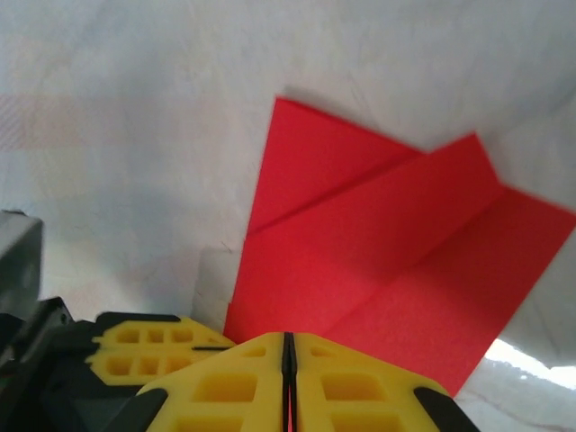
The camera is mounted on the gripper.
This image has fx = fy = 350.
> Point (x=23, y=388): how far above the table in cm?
roughly 8.1 cm
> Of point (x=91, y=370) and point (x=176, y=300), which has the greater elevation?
point (x=91, y=370)
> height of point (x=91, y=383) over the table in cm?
roughly 6.3 cm
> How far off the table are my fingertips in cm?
roughly 4.0 cm
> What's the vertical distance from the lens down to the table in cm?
roughly 10.2 cm
